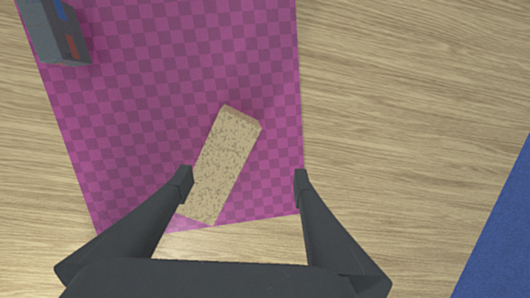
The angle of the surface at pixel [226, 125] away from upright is 90 degrees.
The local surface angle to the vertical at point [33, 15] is 90 degrees.
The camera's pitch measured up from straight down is 16 degrees.
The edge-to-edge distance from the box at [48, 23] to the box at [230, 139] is 156 mm.
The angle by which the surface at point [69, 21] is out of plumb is 0 degrees.
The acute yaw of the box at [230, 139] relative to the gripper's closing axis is 65 degrees.
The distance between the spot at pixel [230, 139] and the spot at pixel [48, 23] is 200 mm.
